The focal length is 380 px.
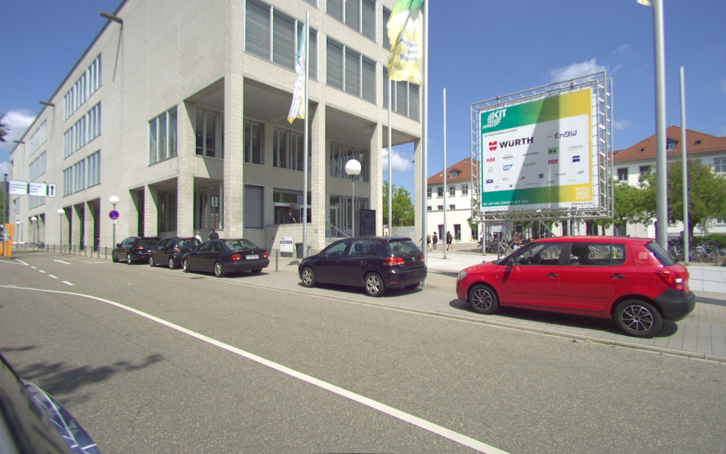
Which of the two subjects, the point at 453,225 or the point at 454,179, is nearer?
the point at 453,225

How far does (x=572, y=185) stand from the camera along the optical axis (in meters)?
9.85

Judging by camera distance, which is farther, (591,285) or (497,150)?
(497,150)

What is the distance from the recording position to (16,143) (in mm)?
65036

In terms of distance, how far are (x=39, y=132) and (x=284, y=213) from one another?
173ft

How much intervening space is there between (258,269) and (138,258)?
31.0 ft

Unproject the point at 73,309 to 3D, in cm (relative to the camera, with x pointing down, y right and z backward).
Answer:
(165, -576, -767)

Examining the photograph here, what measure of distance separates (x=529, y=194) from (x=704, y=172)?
19156 mm

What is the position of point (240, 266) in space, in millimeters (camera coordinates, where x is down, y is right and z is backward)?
(1422, -4205, -13589)

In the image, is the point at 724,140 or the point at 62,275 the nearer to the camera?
the point at 62,275

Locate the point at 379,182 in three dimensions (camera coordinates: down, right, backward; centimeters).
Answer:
(-291, 149, -2598)

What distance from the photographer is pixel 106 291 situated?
1044 cm

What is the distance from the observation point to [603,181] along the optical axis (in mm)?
9661

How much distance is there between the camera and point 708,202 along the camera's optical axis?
21587 millimetres

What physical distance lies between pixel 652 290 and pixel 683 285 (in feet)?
1.38

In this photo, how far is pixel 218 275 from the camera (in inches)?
551

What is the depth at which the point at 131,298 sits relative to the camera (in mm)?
9122

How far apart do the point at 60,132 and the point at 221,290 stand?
47985 mm

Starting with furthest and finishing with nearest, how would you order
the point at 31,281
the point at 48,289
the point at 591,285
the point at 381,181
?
the point at 381,181, the point at 31,281, the point at 48,289, the point at 591,285

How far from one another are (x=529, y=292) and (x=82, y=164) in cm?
4418

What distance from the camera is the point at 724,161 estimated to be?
149ft

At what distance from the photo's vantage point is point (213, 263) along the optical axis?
14.0m

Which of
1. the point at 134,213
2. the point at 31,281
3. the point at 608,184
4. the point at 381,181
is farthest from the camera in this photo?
the point at 134,213
